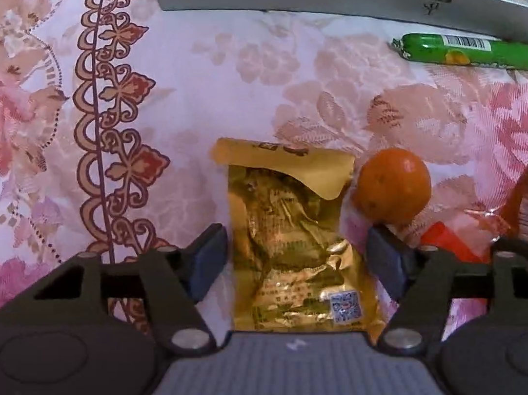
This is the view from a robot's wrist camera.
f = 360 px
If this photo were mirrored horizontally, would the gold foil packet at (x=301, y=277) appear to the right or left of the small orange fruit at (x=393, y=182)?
Right
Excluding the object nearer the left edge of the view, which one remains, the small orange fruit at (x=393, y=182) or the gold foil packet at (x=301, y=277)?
The small orange fruit
